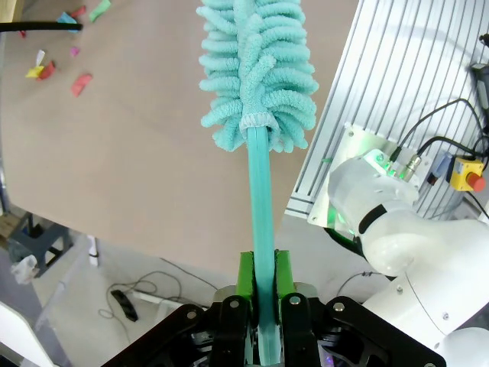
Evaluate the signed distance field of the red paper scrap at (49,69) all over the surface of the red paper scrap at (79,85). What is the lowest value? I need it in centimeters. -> 4.8 centimetres
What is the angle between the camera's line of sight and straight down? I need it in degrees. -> 26 deg
